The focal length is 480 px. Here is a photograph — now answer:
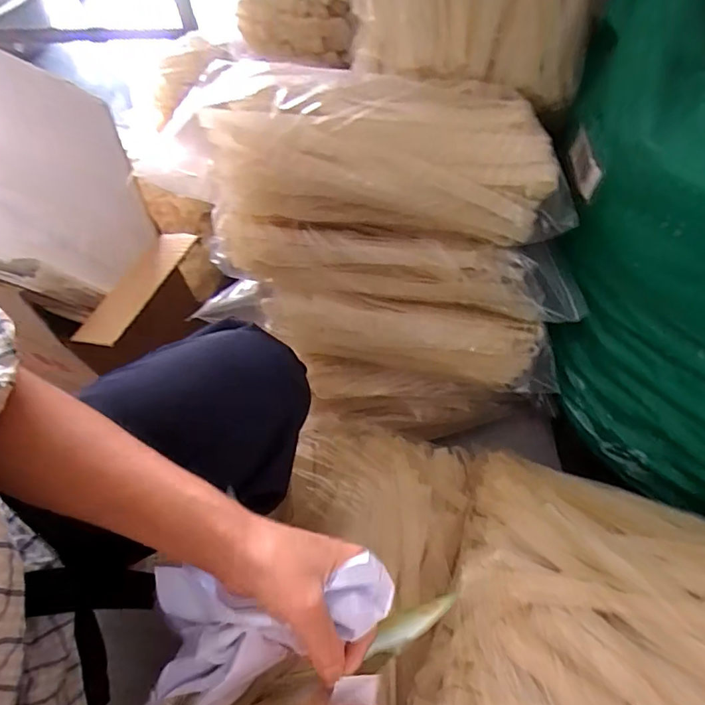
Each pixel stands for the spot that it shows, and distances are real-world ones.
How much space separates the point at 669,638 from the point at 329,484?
0.380m

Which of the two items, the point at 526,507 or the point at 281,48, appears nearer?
the point at 526,507

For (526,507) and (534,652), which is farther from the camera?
(526,507)

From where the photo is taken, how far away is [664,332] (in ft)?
1.482

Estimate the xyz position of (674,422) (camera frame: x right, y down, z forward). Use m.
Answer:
(0.357, 0.079, 0.496)

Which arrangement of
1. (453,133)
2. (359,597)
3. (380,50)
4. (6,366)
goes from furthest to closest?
1. (380,50)
2. (453,133)
3. (6,366)
4. (359,597)

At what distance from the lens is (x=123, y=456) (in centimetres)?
31.8

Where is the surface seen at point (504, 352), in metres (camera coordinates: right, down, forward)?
(0.193, 0.003, 0.582)

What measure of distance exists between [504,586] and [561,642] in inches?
2.64

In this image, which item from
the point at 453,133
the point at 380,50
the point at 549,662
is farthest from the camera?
the point at 380,50

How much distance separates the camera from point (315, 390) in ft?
2.194

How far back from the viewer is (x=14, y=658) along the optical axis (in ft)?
0.842

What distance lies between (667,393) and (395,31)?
490 mm

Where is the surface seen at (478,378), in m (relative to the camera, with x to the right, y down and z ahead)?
(0.173, 0.037, 0.630)

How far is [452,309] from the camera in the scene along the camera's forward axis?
1.892 ft

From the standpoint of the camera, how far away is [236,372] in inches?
16.49

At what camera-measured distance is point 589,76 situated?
0.537 metres

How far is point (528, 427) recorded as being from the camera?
0.728 metres

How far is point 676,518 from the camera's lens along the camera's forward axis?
464 mm

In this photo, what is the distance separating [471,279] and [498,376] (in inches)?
5.71

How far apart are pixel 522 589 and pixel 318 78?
1.800 feet

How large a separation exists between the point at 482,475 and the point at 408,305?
0.228 m

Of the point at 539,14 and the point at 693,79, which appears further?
the point at 539,14
